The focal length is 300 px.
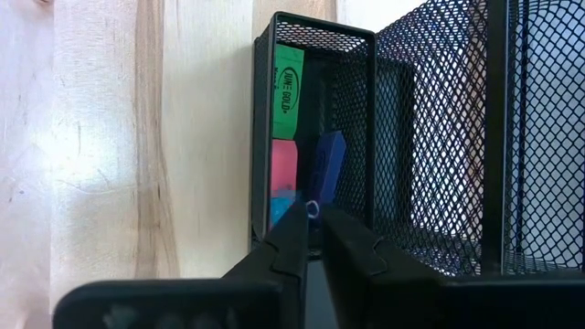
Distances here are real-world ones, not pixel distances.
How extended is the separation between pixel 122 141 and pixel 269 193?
0.073m

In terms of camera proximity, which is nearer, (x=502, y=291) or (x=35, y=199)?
(x=502, y=291)

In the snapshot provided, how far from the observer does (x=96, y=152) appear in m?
0.134

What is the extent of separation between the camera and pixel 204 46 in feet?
0.493

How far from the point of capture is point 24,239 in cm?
12.6

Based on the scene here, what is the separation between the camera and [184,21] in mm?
147

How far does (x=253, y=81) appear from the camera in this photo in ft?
0.524

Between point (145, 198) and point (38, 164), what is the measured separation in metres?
0.045

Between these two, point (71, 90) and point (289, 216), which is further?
point (71, 90)

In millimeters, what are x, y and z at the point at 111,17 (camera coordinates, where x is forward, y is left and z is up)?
(135, 83, 67)

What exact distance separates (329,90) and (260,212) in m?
0.081

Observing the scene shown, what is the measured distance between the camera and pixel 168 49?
5.68 inches

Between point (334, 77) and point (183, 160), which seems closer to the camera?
point (183, 160)

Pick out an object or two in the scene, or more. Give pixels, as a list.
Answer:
- black mesh organizer (314,22)

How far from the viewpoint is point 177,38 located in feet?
0.478

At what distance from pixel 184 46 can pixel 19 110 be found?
2.93 inches

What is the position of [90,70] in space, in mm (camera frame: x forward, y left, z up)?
(133, 91, 41)

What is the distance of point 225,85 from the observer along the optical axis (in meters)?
0.155
